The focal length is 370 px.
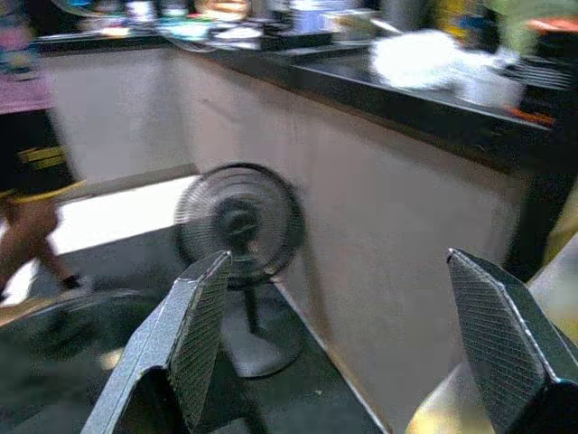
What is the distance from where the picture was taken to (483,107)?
1.370 feet

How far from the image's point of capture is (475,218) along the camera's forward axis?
453 mm

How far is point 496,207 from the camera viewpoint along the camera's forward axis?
42.4cm

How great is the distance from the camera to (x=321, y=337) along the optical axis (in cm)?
98.6

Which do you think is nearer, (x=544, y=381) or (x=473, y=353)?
(x=544, y=381)

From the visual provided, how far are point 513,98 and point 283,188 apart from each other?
0.598 meters

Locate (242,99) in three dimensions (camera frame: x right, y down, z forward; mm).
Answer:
(-144, -343, 1086)

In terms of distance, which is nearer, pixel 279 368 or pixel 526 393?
pixel 526 393

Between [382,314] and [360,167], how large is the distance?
0.911ft

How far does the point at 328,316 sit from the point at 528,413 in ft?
2.861

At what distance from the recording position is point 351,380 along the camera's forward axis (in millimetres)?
885

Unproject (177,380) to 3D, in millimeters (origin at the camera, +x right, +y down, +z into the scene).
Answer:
(-21, 30, 69)

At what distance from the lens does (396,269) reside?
626mm

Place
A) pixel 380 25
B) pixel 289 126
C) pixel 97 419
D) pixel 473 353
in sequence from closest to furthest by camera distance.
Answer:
1. pixel 97 419
2. pixel 473 353
3. pixel 289 126
4. pixel 380 25

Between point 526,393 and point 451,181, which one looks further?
point 451,181

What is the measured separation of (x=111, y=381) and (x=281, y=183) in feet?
2.837

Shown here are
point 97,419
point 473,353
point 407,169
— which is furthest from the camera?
point 407,169

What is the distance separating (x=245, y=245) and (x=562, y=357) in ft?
3.027

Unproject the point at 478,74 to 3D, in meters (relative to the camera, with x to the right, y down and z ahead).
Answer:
(0.218, -0.167, 0.433)

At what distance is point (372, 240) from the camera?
67.1 cm

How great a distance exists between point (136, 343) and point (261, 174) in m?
0.866

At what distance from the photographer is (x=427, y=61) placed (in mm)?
526

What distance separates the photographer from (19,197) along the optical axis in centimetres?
103.5
